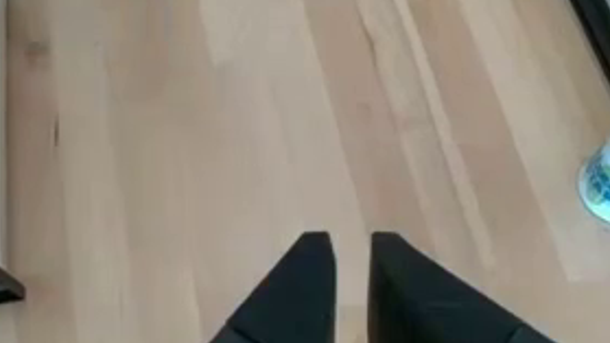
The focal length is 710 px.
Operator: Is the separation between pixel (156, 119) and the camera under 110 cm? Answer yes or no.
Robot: Yes.
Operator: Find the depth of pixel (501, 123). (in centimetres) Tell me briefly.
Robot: From the lens, pixel (501, 123) is about 61.0 cm away.
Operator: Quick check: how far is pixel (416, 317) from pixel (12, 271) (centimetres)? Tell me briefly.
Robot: The direct distance between pixel (416, 317) and pixel (12, 271) works out to 53.9 cm.
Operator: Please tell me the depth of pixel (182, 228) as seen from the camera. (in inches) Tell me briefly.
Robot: Pixel (182, 228) sits 22.4 in from the camera.
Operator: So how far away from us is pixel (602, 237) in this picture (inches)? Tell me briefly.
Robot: Pixel (602, 237) has a depth from the camera of 22.5 in.
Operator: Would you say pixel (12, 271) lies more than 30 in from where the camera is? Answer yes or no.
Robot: No.
